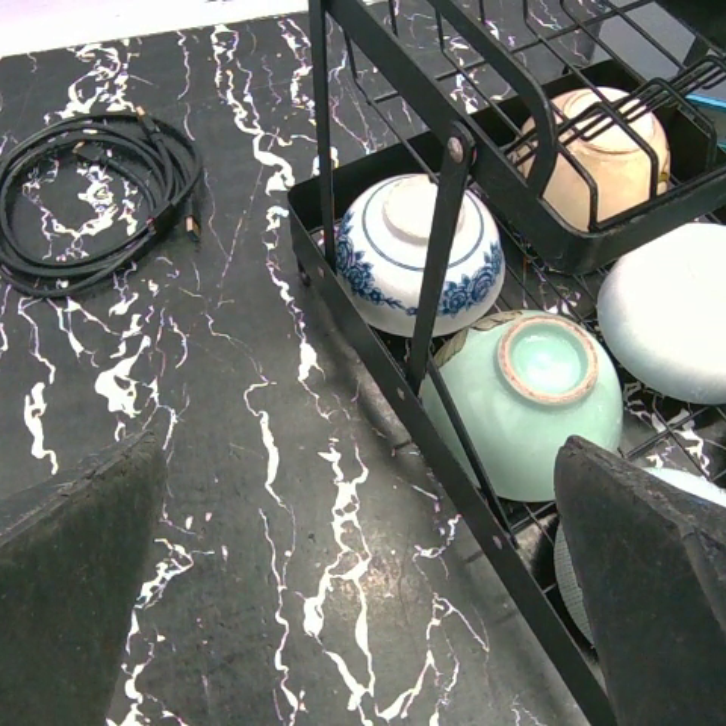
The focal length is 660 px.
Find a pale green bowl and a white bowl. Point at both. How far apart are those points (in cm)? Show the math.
Pale green bowl: pixel (525, 366), depth ~ 34.5 cm
White bowl: pixel (699, 295), depth ~ 36.4 cm
Difference across the image ~ 11.0 cm
Depth difference = 36.4 - 34.5 = 1.9 cm
Total distance = sqrt(difference across the image**2 + depth difference**2) = sqrt(11.0**2 + 1.9**2) = 11.2 cm
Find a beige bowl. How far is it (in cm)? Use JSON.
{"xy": [610, 155], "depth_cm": 40.9}
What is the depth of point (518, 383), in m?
0.34
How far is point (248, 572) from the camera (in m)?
0.38
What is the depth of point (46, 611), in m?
0.10
